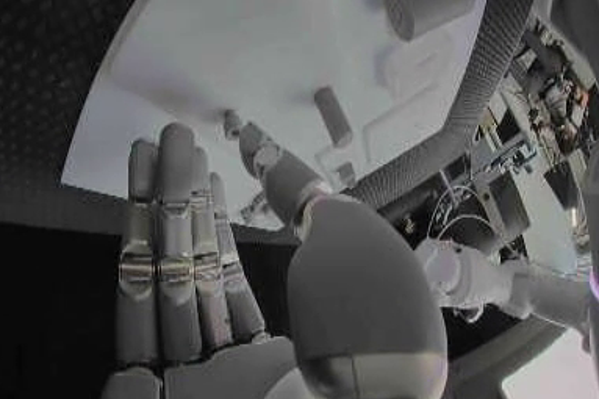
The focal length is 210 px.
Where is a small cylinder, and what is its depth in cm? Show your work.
Position in the image: (327, 102)
Endpoints: (321, 88), (345, 144)
Span in the image = sqrt((345 - 321)**2 + (144 - 88)**2) = 61 px
Physical span ~ 4.1 cm
Distance from the camera = focal length * physical span / span in the image = 210 * 4.1 / 61 = 14.1 cm
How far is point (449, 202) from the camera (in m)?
0.991
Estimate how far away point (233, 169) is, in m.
0.212
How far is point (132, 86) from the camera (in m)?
0.097
